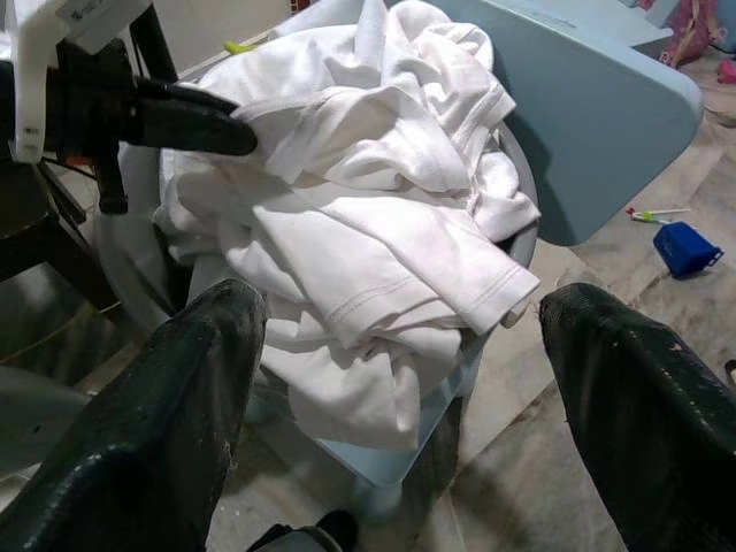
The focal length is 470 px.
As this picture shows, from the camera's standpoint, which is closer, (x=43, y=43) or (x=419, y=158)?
(x=43, y=43)

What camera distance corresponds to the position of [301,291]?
0.876 feet

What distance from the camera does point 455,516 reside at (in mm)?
786

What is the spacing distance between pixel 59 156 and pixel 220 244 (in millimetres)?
116

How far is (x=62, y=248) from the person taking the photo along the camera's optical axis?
0.576m

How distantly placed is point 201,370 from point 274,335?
209 mm

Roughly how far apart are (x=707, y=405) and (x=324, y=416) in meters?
0.228

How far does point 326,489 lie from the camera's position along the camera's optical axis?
31.65 inches

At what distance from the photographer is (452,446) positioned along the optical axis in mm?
841

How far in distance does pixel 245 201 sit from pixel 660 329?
27.4 centimetres

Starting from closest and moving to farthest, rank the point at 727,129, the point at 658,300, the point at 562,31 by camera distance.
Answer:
the point at 562,31
the point at 658,300
the point at 727,129

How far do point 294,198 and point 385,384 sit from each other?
5.17 inches

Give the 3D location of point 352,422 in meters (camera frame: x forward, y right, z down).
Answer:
(0.254, -0.009, 0.082)

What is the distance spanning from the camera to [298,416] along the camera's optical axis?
285 millimetres

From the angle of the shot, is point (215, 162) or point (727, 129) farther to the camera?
point (727, 129)

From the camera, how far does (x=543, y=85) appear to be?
0.387 metres

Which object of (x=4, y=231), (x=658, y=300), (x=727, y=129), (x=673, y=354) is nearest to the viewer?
(x=673, y=354)

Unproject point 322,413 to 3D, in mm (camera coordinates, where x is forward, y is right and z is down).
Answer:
(264, -26, 80)

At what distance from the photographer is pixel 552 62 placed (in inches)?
14.66

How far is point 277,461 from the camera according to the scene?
32.32 inches

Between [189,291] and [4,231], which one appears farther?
[4,231]

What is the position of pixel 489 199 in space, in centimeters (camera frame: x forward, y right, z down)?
(31.6, 8.2, -5.0)

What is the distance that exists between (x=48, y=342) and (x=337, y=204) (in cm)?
92.9
